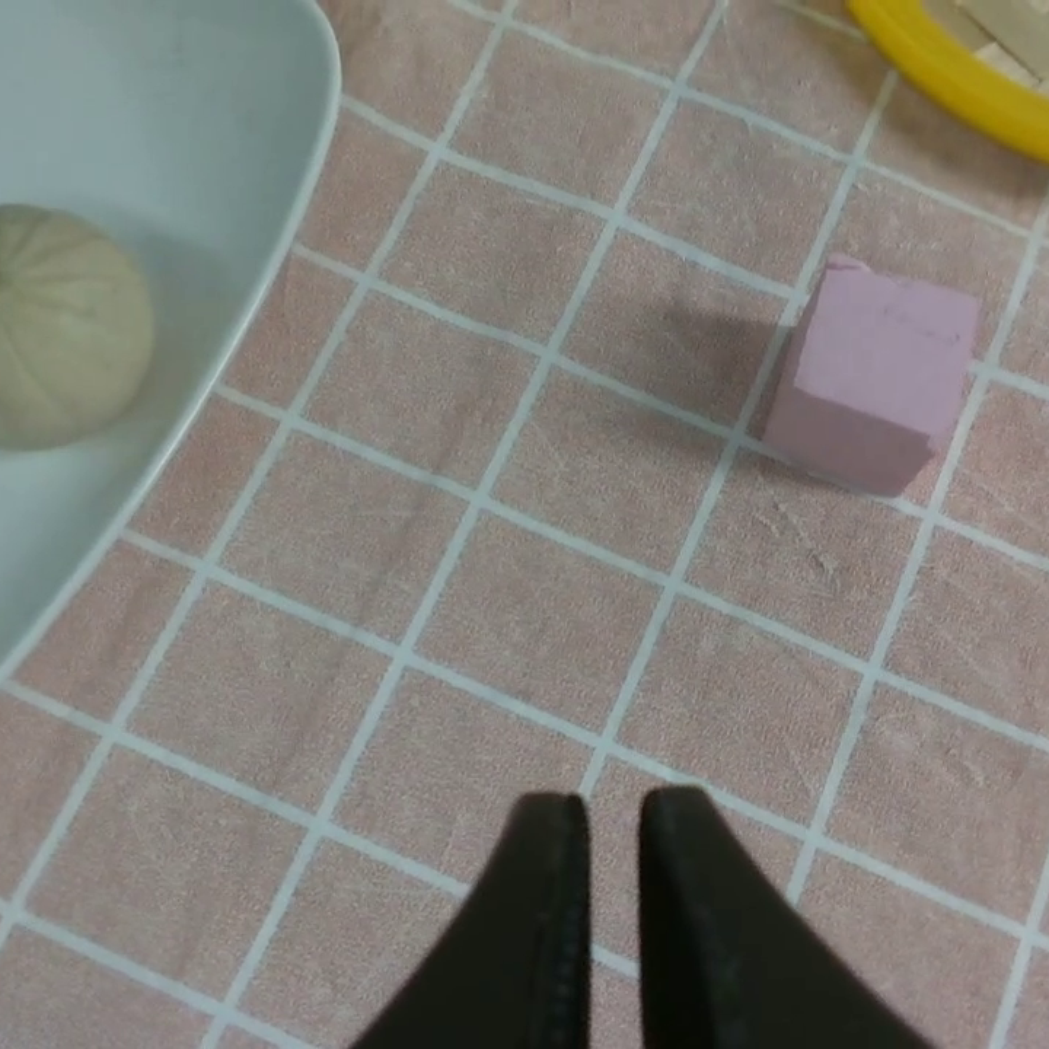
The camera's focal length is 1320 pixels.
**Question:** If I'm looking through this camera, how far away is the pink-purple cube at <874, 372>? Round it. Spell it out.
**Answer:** Twenty-eight centimetres

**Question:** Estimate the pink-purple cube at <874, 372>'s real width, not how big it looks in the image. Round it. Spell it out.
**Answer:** Four centimetres

